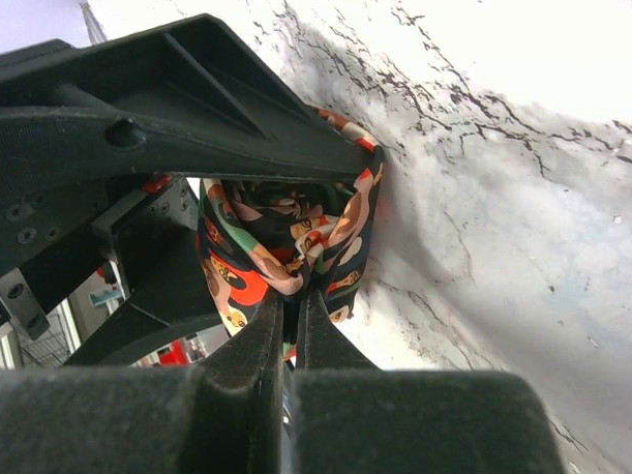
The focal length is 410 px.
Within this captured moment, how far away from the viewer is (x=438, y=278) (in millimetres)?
142

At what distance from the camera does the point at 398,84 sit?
12.6cm

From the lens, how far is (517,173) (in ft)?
0.33

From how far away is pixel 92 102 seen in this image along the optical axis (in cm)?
9.9

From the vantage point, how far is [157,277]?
19.8 cm

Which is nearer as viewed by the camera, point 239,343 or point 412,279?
point 239,343

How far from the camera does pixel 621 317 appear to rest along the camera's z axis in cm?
9.2

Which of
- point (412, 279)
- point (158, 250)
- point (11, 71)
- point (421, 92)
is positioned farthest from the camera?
point (158, 250)

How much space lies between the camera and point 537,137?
94 millimetres

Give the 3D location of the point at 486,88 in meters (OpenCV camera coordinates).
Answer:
(0.042, -0.037, 0.101)

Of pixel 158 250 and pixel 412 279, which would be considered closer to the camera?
pixel 412 279

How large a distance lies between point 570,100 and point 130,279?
0.18 metres

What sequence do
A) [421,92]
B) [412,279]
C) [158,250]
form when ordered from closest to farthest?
[421,92]
[412,279]
[158,250]

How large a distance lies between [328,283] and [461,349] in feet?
0.18

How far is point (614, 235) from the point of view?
8.7 cm

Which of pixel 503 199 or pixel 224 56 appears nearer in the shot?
pixel 503 199

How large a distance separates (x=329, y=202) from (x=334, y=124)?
29 mm

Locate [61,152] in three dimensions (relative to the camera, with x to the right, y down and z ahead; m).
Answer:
(-0.057, -0.019, 0.091)

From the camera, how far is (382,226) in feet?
0.52

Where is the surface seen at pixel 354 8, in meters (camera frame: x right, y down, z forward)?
(0.012, -0.074, 0.131)

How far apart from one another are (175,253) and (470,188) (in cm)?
15.0

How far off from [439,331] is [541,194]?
0.07 m
